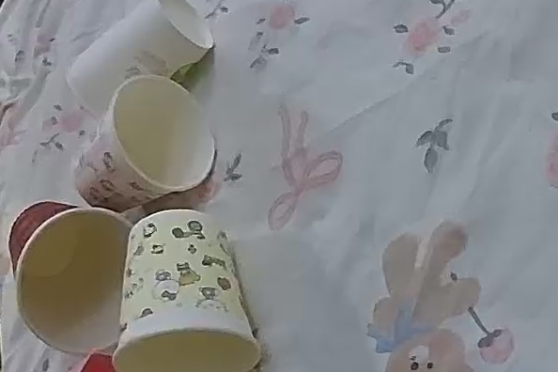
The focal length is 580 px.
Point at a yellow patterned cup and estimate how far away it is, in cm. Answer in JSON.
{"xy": [183, 322], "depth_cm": 23.3}
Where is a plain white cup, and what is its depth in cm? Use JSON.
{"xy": [151, 148], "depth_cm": 30.1}
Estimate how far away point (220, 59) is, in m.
0.344
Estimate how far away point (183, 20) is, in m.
0.333
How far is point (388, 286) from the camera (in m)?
0.236
